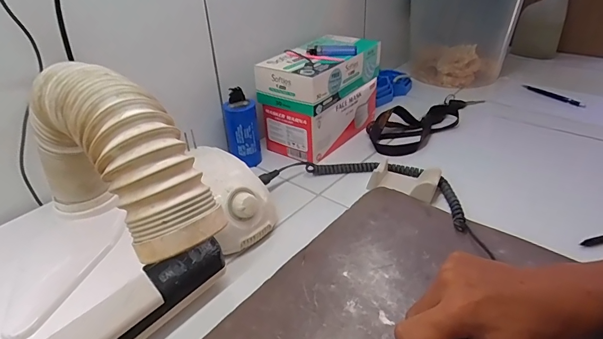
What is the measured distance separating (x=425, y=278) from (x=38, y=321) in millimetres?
352

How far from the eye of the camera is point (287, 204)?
56.6 centimetres

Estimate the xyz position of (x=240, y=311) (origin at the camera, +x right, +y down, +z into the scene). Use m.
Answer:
(-0.060, 0.141, 0.378)

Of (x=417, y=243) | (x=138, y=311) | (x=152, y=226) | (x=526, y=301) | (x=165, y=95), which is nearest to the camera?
(x=152, y=226)

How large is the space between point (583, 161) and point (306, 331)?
1.831 feet

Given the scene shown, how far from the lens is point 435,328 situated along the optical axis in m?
0.287

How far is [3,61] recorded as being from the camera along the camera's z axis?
40.1 centimetres

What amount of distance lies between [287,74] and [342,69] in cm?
8.6

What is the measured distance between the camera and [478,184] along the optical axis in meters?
0.688

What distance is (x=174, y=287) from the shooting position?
353 millimetres

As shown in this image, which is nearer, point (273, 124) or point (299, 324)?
point (299, 324)

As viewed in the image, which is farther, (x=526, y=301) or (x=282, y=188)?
(x=282, y=188)

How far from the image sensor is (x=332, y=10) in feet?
3.339

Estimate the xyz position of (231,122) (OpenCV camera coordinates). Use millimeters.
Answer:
(-106, -72, 576)

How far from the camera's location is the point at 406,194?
0.515 metres

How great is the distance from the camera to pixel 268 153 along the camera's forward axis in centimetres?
66.3

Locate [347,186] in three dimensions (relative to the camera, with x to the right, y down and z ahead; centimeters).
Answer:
(8.0, 3.0, 66.5)

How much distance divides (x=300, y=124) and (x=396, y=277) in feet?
0.889

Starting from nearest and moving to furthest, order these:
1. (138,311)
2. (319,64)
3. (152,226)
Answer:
1. (152,226)
2. (138,311)
3. (319,64)

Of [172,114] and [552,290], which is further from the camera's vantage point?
[172,114]

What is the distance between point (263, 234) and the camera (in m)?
0.459

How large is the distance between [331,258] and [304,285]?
4.9 cm

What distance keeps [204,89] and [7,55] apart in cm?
48.9
